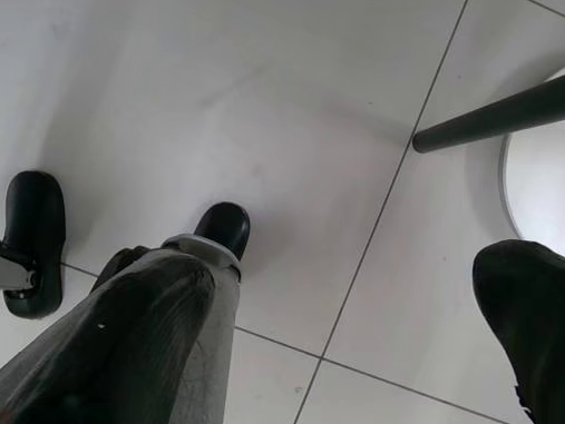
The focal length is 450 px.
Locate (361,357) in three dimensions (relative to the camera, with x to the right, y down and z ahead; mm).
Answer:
(114, 212, 643)

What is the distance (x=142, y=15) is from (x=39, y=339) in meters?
0.63

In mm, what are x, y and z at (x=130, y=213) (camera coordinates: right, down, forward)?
(-207, 2, 621)

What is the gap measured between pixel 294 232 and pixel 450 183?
0.763 feet

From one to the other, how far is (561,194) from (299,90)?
0.38 m

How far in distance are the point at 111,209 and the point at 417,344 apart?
0.47 metres

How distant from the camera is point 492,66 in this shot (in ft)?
2.02

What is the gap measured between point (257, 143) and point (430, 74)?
0.851 ft

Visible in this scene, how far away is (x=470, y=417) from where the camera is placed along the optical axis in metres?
0.65

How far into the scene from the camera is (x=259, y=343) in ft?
2.11

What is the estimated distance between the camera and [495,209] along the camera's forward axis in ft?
2.06

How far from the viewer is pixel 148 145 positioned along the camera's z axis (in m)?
0.62

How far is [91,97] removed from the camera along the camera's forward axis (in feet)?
2.01

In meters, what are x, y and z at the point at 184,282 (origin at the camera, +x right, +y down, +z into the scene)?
(-0.019, 0.013, 0.085)

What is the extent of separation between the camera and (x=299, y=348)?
636 mm

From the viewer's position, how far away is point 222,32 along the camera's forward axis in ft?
2.01

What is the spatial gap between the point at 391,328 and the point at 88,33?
0.58 metres

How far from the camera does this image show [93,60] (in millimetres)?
611
